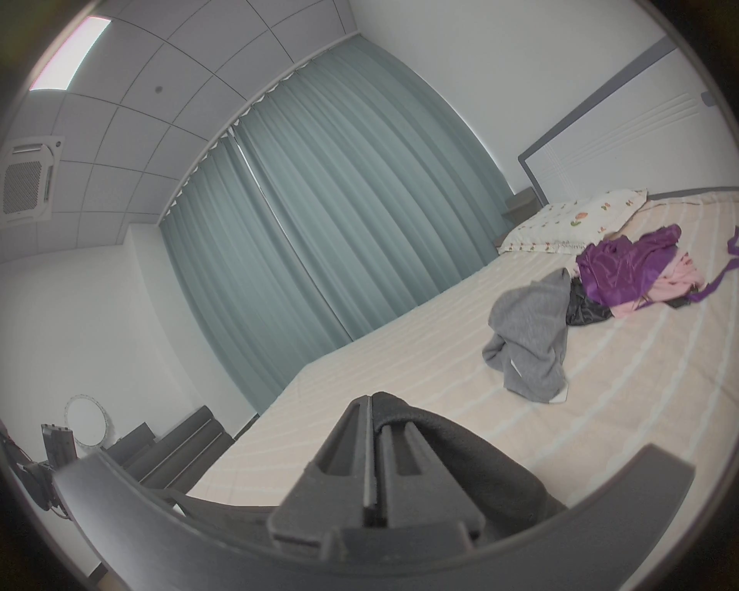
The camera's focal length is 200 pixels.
(1) Quick one: depth of the spot at 389,183? Roughly is fine.
Solution: 1.3m
(2) Quick one: depth of the spot at 463,146? Roughly is fine.
Solution: 1.2m
(3) Quick one: depth of the spot at 256,342? Roughly is fine.
Solution: 1.8m
(4) Quick one: depth of the spot at 340,228? Roughly is fine.
Solution: 1.5m
(5) Quick one: depth of the spot at 209,332? Roughly is fine.
Solution: 1.9m
(6) Quick one: depth of the spot at 331,298? Roughly is fine.
Solution: 1.6m
(7) From this vantage point, how far off is the spot at 316,404? Roughly is fine.
Solution: 0.7m
(8) Say how far the spot at 316,404 is from the spot at 209,332. Roughly is fine.
Solution: 2.1m
